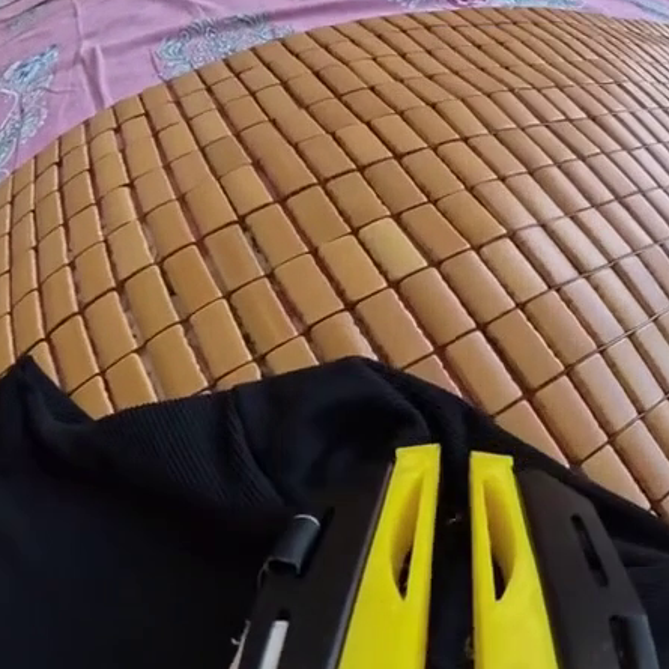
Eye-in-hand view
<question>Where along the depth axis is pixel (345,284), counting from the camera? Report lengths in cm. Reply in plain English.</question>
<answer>Depth: 26.3 cm.</answer>
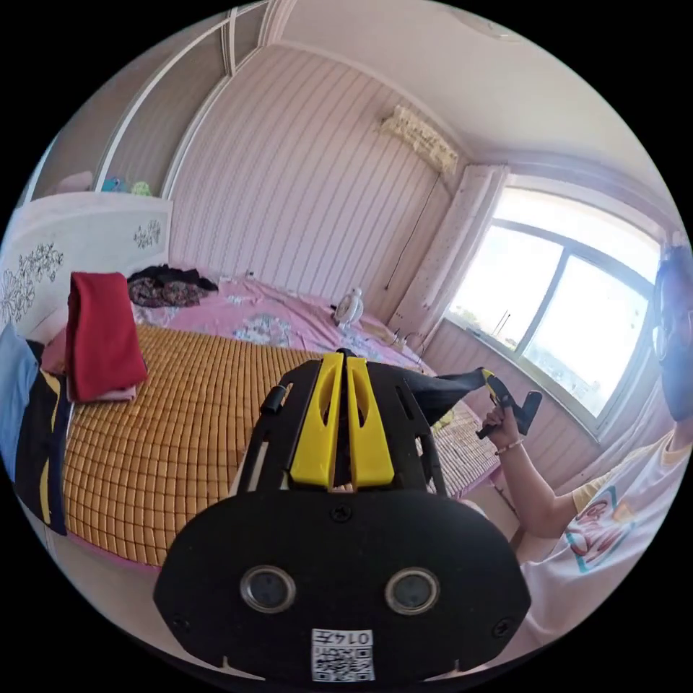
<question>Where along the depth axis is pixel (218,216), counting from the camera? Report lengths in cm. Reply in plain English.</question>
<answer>Depth: 162.2 cm.</answer>
